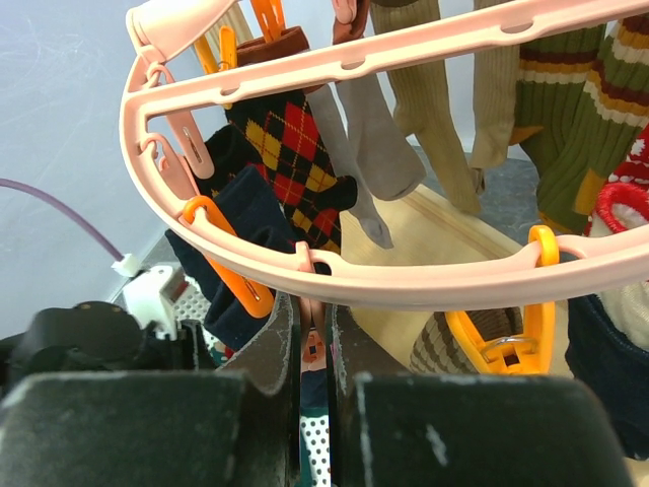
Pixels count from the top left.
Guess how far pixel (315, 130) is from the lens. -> The camera is 0.352 m from pixel (315, 130).
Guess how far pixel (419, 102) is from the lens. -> The camera is 0.402 m from pixel (419, 102).
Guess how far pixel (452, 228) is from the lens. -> The camera is 0.566 m from pixel (452, 228).
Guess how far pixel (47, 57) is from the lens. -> The camera is 0.603 m from pixel (47, 57).
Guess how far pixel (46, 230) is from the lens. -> The camera is 0.666 m from pixel (46, 230).
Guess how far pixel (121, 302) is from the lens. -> The camera is 0.724 m from pixel (121, 302).
